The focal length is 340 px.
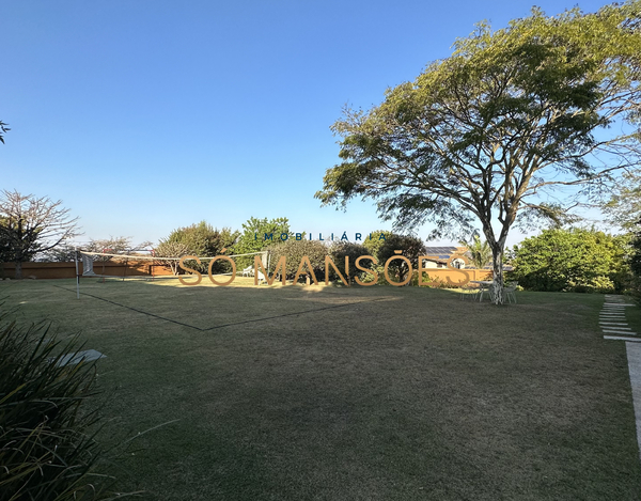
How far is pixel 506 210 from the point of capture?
9570 millimetres

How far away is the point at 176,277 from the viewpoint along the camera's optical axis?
20922mm

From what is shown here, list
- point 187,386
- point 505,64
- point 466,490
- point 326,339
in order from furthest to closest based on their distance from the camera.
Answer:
point 505,64 → point 326,339 → point 187,386 → point 466,490

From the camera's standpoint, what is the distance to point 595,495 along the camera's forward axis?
195cm

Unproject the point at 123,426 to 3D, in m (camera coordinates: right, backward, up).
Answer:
(-1.52, -2.62, -1.36)

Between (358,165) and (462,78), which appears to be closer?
(462,78)

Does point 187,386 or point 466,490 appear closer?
point 466,490

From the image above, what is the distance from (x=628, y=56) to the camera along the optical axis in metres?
8.16

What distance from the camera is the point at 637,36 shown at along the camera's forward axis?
25.9 feet

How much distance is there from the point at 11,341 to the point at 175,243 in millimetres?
22565

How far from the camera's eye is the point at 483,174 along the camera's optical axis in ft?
31.5

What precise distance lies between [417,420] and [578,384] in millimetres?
2139

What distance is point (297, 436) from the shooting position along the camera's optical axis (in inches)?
100

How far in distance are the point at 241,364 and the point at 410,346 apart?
255cm

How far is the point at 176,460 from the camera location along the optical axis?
220cm

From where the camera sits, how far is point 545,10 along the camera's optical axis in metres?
8.48

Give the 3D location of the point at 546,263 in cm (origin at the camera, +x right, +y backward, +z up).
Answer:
(1049, -1584, -60)

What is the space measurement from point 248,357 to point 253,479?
2603 mm

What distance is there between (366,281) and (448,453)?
640 inches

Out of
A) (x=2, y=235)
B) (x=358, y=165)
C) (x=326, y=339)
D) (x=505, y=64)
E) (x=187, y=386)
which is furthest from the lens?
(x=2, y=235)

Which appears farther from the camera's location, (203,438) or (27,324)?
(27,324)

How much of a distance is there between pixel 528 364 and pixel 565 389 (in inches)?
32.9

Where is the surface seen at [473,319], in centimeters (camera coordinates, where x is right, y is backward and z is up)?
(336, -747, -152)
